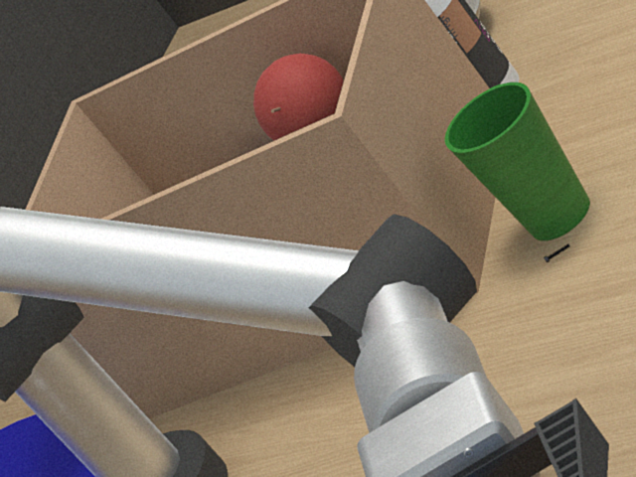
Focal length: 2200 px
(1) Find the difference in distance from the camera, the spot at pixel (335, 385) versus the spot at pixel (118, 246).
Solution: 0.21 m
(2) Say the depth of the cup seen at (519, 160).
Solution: 1.46 m
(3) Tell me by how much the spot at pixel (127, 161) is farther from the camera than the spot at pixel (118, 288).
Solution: 0.42 m
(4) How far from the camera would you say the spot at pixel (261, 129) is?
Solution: 1.70 m
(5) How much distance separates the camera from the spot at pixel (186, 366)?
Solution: 1.61 m
